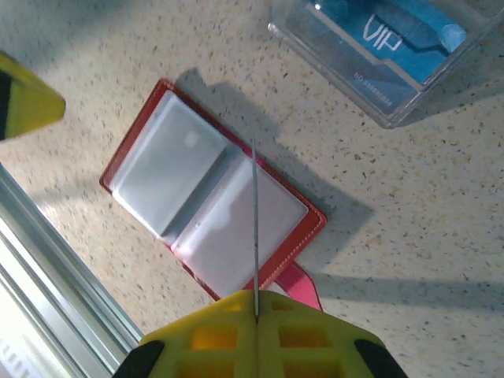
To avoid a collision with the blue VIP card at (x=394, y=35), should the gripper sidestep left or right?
left
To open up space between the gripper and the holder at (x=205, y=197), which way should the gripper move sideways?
right
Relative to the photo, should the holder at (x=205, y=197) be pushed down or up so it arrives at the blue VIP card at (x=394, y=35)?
up
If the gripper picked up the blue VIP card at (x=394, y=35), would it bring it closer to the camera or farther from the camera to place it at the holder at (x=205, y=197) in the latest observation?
farther
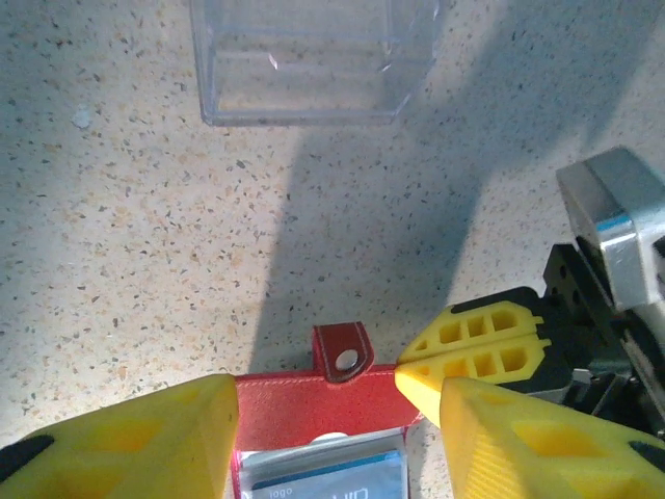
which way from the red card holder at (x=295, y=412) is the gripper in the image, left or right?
right
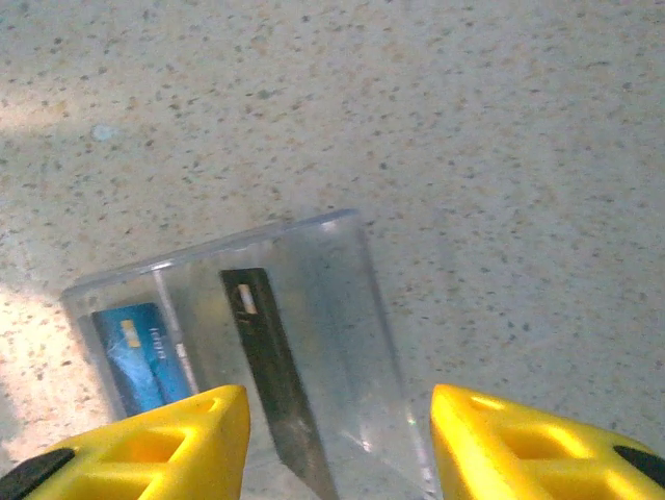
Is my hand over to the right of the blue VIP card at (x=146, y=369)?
yep
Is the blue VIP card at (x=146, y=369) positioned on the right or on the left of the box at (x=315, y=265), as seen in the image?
left
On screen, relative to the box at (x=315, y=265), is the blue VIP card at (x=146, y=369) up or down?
down
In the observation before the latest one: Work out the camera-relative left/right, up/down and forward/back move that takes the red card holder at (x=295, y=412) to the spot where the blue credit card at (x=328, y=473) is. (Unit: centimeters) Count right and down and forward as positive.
[+1.4, +4.6, +3.2]
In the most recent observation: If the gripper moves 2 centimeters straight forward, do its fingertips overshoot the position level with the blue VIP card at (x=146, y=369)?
nope
